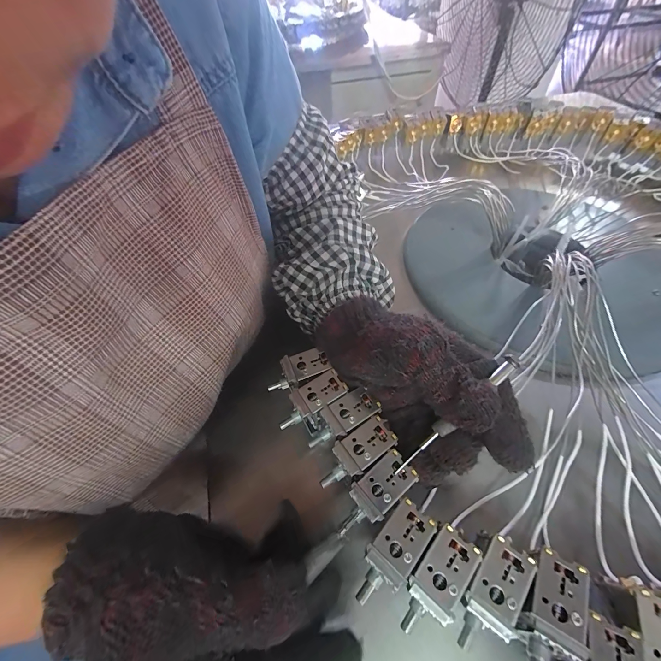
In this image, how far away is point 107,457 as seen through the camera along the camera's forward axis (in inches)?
6.21

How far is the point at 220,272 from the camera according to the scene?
0.189 m

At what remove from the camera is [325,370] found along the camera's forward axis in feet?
0.750

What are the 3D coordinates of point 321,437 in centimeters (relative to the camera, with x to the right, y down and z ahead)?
(-0.6, 7.3, 21.2)

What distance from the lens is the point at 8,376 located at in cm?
11.8

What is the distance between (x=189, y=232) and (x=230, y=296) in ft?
0.142

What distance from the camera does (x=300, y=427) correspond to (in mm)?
302

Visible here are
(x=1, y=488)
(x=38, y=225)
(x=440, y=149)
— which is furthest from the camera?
(x=440, y=149)

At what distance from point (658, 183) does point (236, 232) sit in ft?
2.232

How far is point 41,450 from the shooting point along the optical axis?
0.136 m

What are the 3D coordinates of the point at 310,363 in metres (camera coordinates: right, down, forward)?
(-0.015, 0.025, 0.234)

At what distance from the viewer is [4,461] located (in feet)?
0.425

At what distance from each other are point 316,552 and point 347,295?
15.9 cm

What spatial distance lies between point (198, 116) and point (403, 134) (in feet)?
1.496

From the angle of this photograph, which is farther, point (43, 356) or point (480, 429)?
point (480, 429)

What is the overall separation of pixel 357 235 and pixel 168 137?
6.12 inches

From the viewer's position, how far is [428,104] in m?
1.178

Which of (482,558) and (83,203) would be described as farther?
(482,558)

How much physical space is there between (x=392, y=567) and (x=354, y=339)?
0.123 meters

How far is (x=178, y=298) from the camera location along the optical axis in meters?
0.173

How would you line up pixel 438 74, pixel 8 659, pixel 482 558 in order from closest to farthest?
pixel 482 558 → pixel 8 659 → pixel 438 74

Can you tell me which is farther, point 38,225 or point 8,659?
point 8,659

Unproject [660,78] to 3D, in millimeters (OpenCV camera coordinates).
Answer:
(1671, -1277, 1568)
